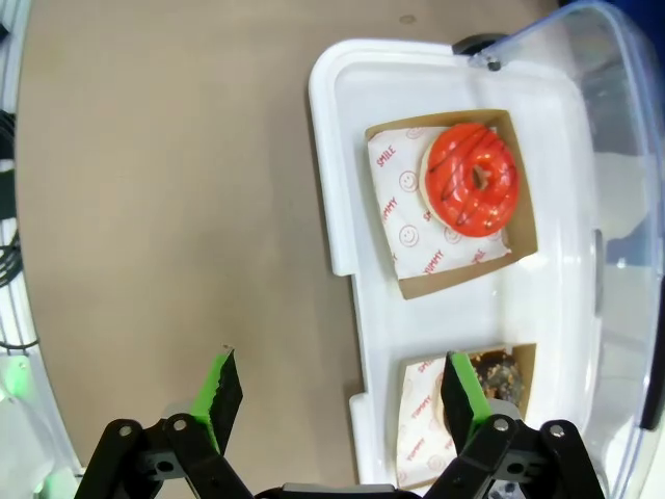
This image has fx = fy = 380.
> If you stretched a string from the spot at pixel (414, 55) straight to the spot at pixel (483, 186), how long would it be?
about 121 millimeters
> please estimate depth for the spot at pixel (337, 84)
about 265 millimeters
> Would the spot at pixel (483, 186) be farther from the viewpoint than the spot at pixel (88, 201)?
yes
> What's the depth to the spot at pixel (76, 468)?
about 251 millimeters
